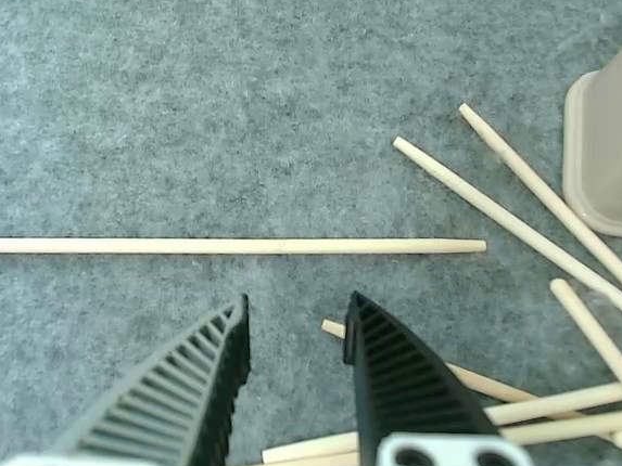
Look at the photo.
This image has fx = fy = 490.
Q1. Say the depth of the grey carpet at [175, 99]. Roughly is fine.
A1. 191 mm

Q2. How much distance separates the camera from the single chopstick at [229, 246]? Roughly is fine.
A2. 174 mm

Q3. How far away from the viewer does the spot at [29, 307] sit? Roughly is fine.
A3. 173 mm

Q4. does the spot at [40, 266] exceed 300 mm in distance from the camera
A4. no

